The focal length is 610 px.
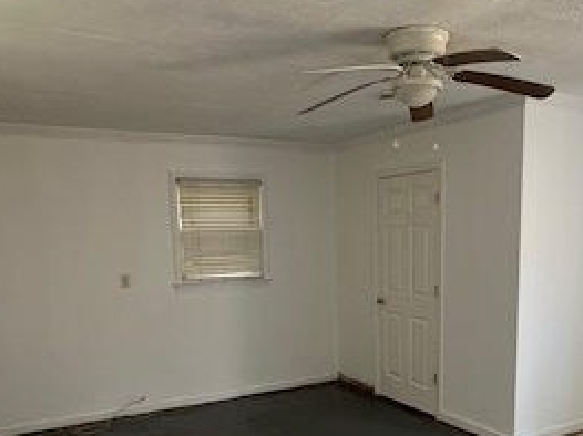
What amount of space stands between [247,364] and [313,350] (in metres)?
0.69

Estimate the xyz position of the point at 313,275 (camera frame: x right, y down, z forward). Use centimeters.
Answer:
(22, 57, 566)

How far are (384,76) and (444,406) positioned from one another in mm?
2523

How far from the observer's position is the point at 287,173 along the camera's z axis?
5.51 meters

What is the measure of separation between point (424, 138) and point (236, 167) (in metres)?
1.61

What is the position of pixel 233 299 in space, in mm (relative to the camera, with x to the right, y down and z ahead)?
(-494, 750, 5285)

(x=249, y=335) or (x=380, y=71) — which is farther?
(x=249, y=335)

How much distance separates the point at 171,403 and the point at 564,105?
3.72 meters

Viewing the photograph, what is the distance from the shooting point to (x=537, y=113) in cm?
381

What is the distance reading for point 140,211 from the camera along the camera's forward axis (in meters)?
4.91

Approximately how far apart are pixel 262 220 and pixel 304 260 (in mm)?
560

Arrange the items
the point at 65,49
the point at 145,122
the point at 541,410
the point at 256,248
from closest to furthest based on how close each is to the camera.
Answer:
the point at 65,49
the point at 541,410
the point at 145,122
the point at 256,248

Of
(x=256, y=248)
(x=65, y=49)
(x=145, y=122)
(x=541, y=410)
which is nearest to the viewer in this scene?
(x=65, y=49)

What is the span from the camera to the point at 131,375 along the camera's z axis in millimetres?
4852

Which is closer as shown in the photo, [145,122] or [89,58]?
[89,58]

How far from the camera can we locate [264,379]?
17.8 ft

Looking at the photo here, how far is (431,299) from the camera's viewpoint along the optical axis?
15.1ft

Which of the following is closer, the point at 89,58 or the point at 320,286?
the point at 89,58

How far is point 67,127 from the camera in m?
4.64

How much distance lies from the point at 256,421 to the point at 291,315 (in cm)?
121

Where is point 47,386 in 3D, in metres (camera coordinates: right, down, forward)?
(-1.84, 1.31, 4.57)

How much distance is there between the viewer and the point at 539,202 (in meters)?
3.83

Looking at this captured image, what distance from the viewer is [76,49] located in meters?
2.89
